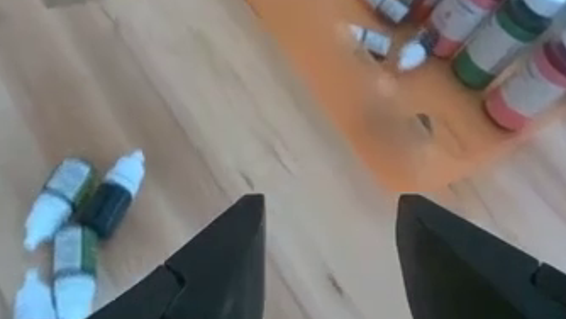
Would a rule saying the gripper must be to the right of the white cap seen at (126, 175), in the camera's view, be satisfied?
yes
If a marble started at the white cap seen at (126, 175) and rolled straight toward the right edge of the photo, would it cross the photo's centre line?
yes
